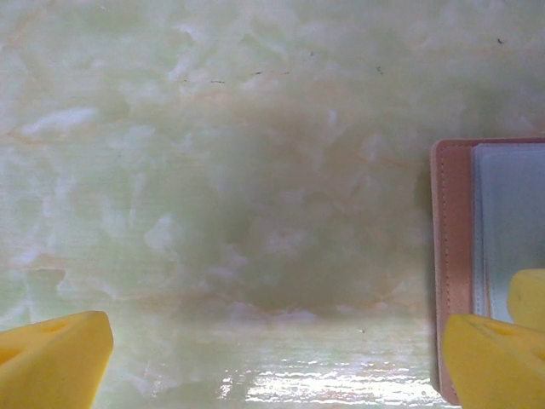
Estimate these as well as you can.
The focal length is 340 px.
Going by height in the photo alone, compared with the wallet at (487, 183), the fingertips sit lower.
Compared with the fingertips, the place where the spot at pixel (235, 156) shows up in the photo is higher.
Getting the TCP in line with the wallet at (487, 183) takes 86 millimetres right and 13 millimetres up.
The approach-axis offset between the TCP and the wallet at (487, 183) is 56 millimetres.
